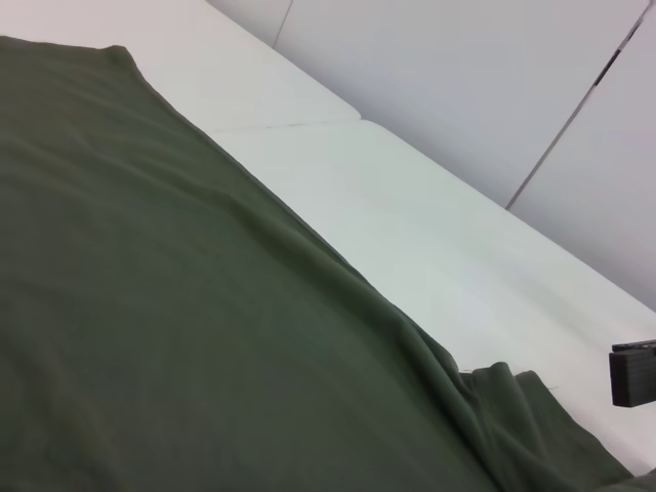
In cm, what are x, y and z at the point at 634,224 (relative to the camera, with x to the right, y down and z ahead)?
(35.9, -2.9, 72.3)

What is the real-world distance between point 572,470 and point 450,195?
1.253ft

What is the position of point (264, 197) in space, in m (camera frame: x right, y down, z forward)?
(-0.042, -0.040, 0.470)

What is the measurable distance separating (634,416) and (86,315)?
39.7 centimetres

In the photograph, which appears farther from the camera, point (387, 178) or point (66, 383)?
point (387, 178)

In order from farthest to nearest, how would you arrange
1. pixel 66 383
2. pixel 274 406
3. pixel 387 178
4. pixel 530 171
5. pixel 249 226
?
pixel 530 171 > pixel 387 178 > pixel 249 226 > pixel 274 406 > pixel 66 383

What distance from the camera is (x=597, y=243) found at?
0.746m

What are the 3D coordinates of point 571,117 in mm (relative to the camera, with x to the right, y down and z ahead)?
(290, -154, 730)

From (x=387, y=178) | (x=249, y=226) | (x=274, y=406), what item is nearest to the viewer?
(x=274, y=406)

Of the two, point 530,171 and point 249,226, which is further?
point 530,171

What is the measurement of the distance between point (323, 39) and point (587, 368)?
1.833 ft

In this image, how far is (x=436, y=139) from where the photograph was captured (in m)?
0.810

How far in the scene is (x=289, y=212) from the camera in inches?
18.41

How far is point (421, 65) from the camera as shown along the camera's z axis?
79.7 cm

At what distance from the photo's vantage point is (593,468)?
37.6 centimetres

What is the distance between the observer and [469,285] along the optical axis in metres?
0.525

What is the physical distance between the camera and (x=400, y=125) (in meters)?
0.828

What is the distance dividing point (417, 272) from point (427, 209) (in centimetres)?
14.4

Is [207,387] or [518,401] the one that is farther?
[518,401]

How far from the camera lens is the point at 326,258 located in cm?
41.6

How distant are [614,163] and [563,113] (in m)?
0.082

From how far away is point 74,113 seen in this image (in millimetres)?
447

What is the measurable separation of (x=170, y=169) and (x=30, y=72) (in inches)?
5.34
